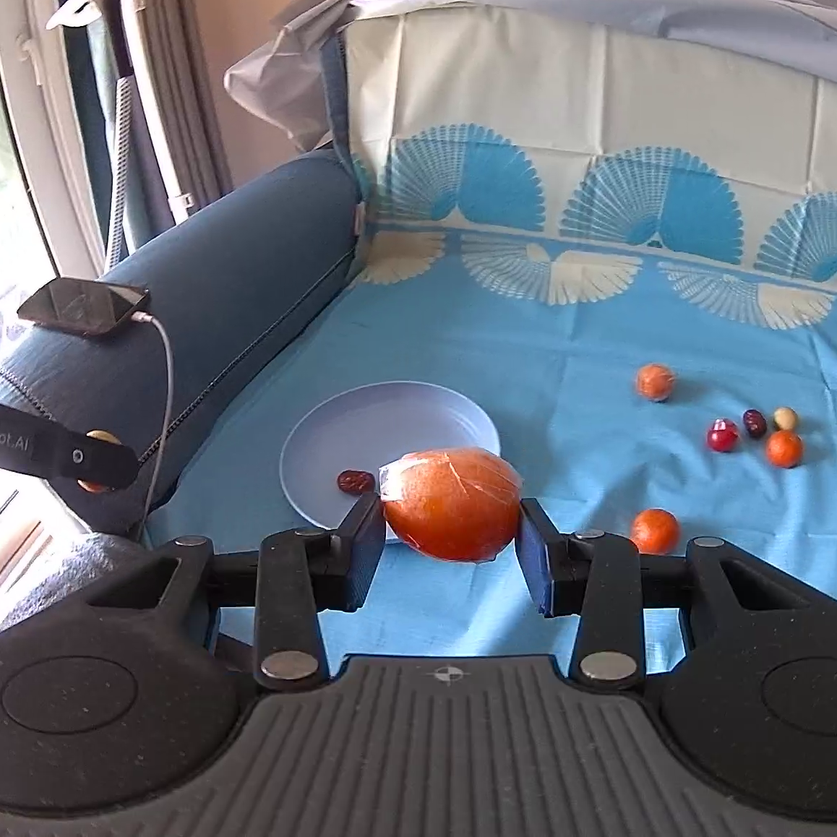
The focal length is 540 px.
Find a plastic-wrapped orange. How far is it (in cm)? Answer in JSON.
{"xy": [449, 502], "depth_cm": 12.0}
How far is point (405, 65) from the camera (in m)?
0.707
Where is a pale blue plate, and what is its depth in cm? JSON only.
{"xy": [365, 427], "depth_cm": 51.4}
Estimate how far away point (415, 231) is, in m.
0.810
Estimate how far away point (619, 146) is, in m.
0.676
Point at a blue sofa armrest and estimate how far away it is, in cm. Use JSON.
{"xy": [236, 280], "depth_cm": 57.0}
